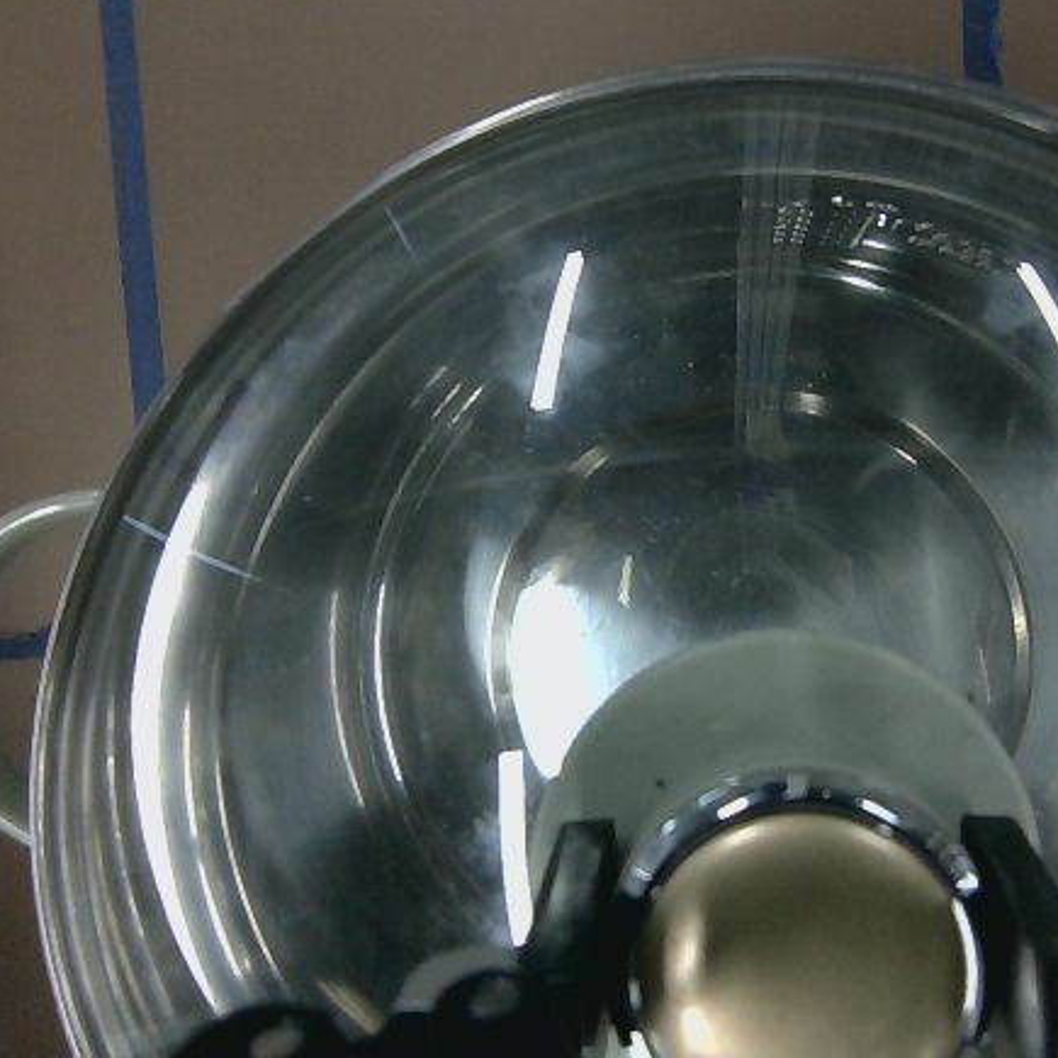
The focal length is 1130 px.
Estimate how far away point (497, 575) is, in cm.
28.9
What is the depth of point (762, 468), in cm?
28.9
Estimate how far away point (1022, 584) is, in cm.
27.7
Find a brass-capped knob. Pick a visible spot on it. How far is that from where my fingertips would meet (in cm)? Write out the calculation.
Where the fingertips would meet: pixel (783, 881), depth ≈ 16.0 cm
Brass-capped knob: pixel (798, 937), depth ≈ 12.8 cm
Forward = object depth − fingertip depth = 12.8 − 16.0 = -3.2 cm
Right of the fingertips ≈ -0.1 cm
Down from the fingertips ≈ -0.5 cm
Straight-line distance = √(forward² + right² + down²) = √((-3.2)² + (-0.1)² + (-0.5)²) = 3.2 cm
